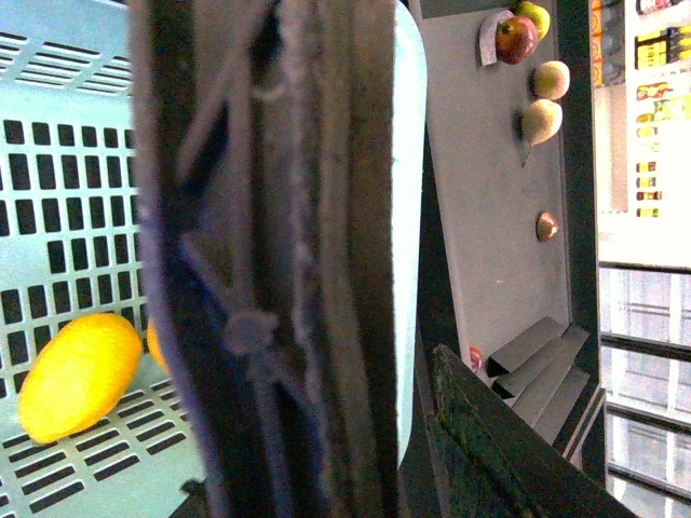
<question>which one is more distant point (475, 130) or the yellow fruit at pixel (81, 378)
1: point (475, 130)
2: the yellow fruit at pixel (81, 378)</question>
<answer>1</answer>
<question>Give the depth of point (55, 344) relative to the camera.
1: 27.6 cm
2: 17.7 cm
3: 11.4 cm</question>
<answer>1</answer>
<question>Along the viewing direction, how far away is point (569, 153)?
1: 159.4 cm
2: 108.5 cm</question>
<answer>2</answer>
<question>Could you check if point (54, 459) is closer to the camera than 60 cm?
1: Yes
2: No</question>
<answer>1</answer>
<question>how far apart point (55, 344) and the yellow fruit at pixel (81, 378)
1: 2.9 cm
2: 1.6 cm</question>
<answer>1</answer>
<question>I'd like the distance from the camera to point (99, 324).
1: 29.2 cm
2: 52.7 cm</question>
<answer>1</answer>
